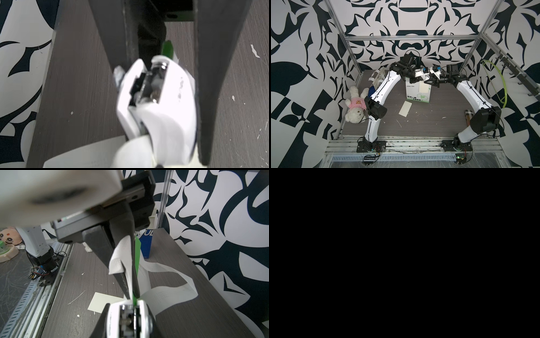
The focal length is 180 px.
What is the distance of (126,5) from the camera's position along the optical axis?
7.4 cm

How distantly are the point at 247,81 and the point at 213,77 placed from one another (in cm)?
36.1

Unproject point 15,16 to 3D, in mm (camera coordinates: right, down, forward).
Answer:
(-321, -174, 508)

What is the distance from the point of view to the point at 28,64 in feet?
1.736

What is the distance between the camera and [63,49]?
566mm

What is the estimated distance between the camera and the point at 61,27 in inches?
23.75

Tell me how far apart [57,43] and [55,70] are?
9.0cm

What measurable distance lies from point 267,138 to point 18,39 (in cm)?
62.5

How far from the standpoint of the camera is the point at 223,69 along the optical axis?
6.9 cm

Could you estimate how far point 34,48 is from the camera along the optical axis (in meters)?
0.551

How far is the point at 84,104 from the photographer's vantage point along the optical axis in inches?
18.72

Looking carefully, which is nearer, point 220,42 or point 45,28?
point 220,42

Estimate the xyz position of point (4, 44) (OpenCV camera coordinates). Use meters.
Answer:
(-0.323, -0.094, 0.472)

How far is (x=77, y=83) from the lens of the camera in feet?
1.656

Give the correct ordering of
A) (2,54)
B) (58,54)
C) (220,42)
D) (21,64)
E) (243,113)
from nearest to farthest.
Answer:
1. (220,42)
2. (243,113)
3. (2,54)
4. (21,64)
5. (58,54)

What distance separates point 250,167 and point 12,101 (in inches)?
21.49

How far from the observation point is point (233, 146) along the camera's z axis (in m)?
0.340

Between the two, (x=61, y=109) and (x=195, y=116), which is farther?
(x=61, y=109)

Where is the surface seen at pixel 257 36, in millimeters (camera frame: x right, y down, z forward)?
(280, -102, 388)

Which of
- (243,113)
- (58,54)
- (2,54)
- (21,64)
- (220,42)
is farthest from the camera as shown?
(58,54)

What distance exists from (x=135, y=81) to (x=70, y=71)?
487 millimetres

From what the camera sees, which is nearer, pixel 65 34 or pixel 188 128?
pixel 188 128

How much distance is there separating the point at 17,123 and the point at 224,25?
21.32 inches
